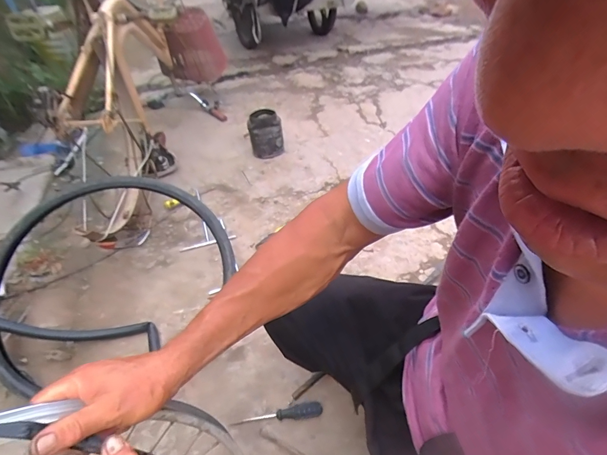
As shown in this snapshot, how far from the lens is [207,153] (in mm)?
1599

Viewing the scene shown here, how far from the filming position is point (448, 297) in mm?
335

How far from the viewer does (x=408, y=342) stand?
0.46m

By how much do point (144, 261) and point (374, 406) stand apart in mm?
899

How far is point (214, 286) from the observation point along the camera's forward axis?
1.04m

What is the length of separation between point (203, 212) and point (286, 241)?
25.33 inches

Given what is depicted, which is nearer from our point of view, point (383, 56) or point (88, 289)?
point (88, 289)

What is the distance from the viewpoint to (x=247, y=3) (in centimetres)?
235.4

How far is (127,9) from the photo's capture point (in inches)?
50.68

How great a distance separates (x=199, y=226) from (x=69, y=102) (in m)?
0.53

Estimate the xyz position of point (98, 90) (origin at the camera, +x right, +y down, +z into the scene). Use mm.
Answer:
(-1311, -882, 2264)

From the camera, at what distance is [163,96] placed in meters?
2.06

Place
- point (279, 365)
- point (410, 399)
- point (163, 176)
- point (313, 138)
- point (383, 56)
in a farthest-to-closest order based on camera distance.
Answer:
1. point (383, 56)
2. point (313, 138)
3. point (163, 176)
4. point (279, 365)
5. point (410, 399)

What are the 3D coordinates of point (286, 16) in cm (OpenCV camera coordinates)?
(-11.6, -140.7, 235.1)

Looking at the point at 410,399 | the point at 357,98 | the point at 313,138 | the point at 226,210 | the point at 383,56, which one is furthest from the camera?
the point at 383,56

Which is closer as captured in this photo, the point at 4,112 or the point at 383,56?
the point at 4,112

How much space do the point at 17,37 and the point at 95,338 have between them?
0.94 metres

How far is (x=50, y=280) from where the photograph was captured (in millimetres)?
1066

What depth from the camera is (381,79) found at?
2209 millimetres

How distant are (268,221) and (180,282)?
0.36 meters

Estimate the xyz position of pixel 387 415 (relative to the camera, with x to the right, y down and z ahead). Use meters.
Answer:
(0.115, 0.257, 0.483)

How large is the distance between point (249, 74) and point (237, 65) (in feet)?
0.65

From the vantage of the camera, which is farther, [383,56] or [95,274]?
[383,56]
